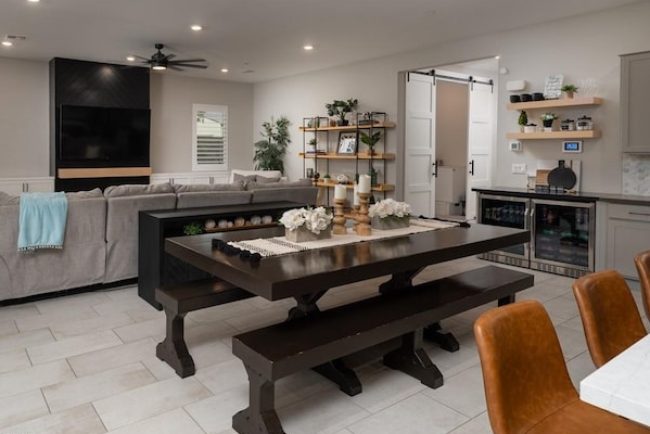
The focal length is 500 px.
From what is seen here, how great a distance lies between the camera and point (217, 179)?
10.5 m

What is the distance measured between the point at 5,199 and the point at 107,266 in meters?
1.00

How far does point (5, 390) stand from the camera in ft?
8.95

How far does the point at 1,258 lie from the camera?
4022mm

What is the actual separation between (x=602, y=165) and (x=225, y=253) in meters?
4.56

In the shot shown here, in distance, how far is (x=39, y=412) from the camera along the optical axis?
249 centimetres

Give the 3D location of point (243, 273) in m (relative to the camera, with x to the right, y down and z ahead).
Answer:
(-0.38, 0.27, 2.31)

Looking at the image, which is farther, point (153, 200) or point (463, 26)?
point (463, 26)

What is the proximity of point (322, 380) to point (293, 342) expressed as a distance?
2.34 feet

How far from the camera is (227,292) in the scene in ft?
10.5

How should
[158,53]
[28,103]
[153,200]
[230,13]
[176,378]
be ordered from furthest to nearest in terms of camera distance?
[28,103] > [158,53] > [230,13] > [153,200] > [176,378]

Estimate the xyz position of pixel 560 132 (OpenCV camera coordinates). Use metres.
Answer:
(2.61, -0.93, 5.54)

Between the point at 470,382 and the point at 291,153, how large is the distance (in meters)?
7.45

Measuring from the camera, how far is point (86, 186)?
8.46m

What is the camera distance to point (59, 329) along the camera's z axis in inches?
144

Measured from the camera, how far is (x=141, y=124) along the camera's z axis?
894cm

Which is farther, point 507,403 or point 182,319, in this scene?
point 182,319

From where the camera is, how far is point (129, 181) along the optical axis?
354 inches

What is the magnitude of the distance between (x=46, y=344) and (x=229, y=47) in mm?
5151

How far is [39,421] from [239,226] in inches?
103

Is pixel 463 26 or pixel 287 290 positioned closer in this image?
pixel 287 290

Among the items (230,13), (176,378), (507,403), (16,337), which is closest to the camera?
(507,403)

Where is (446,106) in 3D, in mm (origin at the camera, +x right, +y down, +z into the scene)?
(2394, -2170, 9823)
